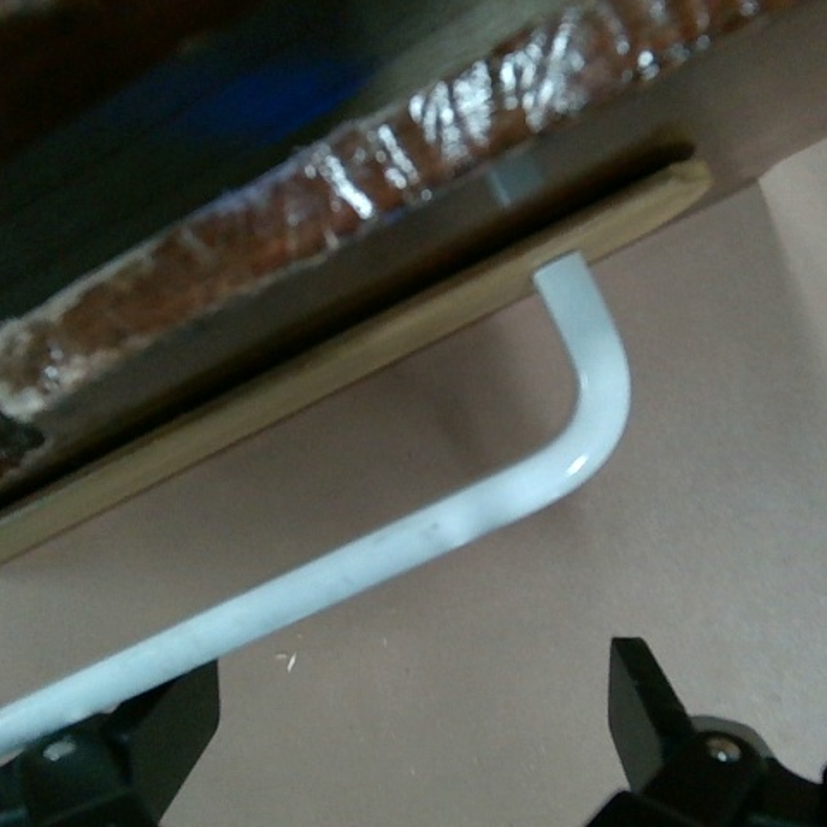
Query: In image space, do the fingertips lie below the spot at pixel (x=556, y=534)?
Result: Yes
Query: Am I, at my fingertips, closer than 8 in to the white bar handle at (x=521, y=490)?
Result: Yes
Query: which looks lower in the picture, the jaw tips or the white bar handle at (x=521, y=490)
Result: The jaw tips
